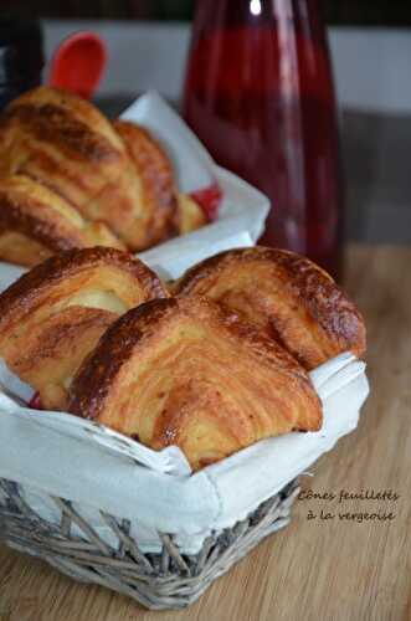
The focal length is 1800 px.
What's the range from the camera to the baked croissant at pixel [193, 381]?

The range from the camera to the baked croissant at pixel [193, 381] is 70.5 cm.

